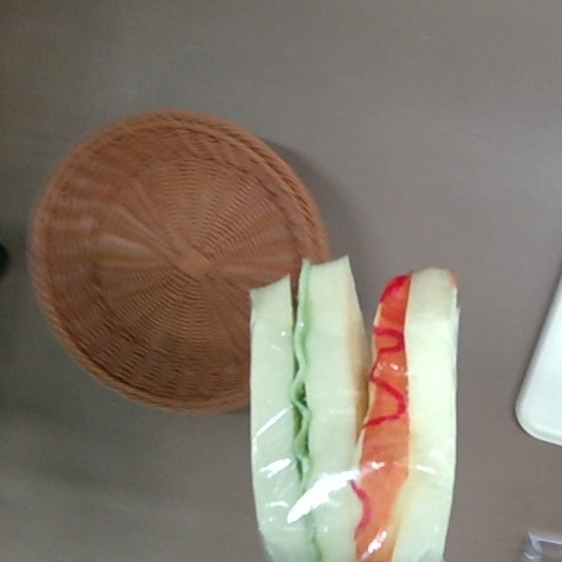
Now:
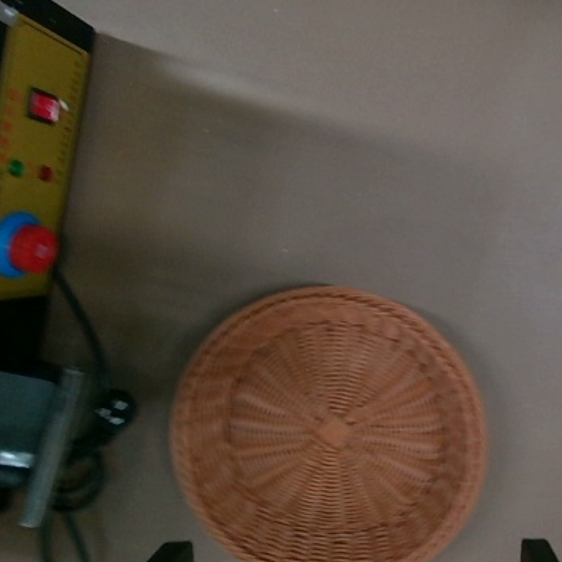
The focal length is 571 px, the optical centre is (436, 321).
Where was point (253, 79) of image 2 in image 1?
out of view
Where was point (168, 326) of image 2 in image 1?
[28, 175]
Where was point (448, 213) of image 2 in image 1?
[284, 42]
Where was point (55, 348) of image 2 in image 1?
out of view
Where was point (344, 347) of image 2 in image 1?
[195, 180]
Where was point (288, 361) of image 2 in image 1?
[144, 198]
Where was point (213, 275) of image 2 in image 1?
[65, 120]
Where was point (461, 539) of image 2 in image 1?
hidden
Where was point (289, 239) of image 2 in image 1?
[134, 79]
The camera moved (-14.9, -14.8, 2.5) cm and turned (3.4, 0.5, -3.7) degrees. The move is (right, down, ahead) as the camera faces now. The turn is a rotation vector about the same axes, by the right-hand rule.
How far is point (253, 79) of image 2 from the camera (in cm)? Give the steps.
In image 1: out of view, so can't triangulate
Estimated depth ≈ 53.5 cm
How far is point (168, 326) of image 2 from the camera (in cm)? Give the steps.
In image 1: (28, 175)
Lens distortion: small
Without the rotation = (28, 175) rotated by (-3.4, -0.5, 3.7) degrees = (36, 184)
Parallax in y = 184 - 326 = -142 px
Pixels from centre = 184 - 321 = -137 px
Depth = (focal length · move down - pixels from centre · move ahead) / parallax = (571 · (-14.8) - (-137) · 2.5) / (-142) = (-8450.8 - (-342.5)) / (-142) = -8108.3 / (-142) = 57.1 cm
